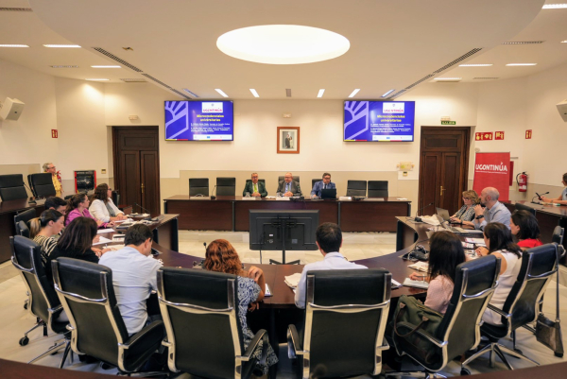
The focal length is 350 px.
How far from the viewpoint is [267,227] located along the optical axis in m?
3.45

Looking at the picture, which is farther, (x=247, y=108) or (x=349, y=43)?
(x=247, y=108)

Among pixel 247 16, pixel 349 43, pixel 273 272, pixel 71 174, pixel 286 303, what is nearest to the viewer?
pixel 286 303

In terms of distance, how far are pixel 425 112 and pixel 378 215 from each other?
3.28 metres

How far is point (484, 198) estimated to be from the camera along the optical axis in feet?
13.7

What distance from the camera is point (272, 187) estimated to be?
867 centimetres

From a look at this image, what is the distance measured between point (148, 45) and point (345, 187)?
5.71m

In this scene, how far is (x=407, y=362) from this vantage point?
2.58m

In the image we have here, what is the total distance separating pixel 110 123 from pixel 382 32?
7325 millimetres

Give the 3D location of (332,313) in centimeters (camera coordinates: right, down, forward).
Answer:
(24, 61, 171)

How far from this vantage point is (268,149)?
860cm

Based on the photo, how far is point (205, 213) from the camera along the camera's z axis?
6.73 m

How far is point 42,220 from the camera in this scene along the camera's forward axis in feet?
9.78

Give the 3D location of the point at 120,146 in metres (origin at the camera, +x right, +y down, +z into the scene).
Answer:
(-4.19, -1.09, 8.88)

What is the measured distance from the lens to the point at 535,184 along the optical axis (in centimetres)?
733

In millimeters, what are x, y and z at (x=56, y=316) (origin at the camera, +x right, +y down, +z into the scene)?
(-1523, 849, 2312)

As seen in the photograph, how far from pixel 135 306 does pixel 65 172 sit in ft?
23.9

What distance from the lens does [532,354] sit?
2771mm

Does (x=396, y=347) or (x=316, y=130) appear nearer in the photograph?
(x=396, y=347)

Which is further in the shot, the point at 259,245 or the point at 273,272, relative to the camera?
the point at 259,245

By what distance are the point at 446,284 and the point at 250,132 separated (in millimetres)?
7042

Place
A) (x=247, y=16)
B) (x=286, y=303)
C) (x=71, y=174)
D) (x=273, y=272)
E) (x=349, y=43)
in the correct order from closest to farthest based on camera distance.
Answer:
(x=286, y=303)
(x=273, y=272)
(x=247, y=16)
(x=349, y=43)
(x=71, y=174)

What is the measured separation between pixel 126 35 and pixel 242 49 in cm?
187
